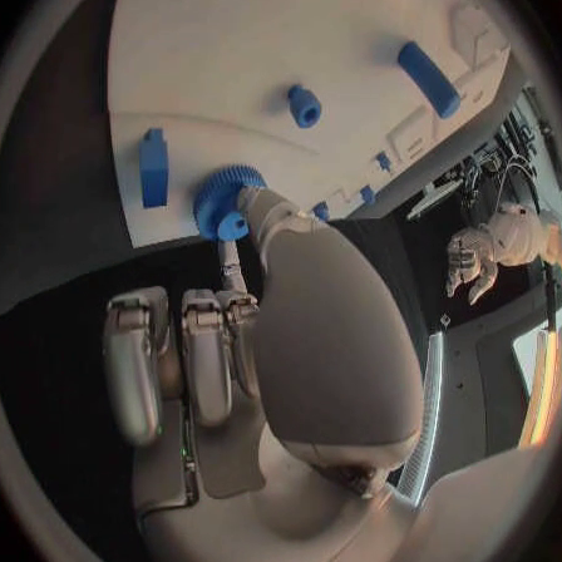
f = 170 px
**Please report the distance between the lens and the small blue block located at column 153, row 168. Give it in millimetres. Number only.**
50

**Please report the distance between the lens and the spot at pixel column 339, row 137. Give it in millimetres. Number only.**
108

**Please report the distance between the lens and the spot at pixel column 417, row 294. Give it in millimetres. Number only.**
1849

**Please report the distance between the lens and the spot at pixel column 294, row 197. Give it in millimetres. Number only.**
178

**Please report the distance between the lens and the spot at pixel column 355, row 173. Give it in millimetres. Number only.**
187

